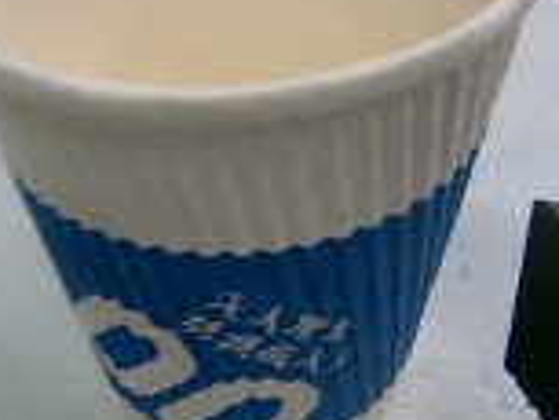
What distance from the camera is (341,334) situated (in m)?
0.108

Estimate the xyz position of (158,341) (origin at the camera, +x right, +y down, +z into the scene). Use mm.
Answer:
(-17, 18, 108)

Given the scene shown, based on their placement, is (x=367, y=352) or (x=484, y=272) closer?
(x=367, y=352)

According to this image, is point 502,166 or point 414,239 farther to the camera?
point 502,166

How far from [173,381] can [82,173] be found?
4.2cm

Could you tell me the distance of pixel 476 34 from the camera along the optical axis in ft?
0.276

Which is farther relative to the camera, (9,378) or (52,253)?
(9,378)

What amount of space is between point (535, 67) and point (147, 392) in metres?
0.164

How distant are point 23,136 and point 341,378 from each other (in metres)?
0.058

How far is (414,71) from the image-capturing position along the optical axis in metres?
0.080

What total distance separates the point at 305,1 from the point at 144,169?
6.3 cm

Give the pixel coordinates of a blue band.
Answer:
(246, 290)

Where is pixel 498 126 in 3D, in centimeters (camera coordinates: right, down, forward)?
(5.6, -2.1, 22.1)

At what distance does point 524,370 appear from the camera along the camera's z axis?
11.1cm

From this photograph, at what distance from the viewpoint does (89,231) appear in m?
0.095

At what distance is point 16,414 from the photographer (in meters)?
0.153

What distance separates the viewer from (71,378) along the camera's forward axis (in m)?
0.159

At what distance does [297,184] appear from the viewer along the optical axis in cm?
8.4
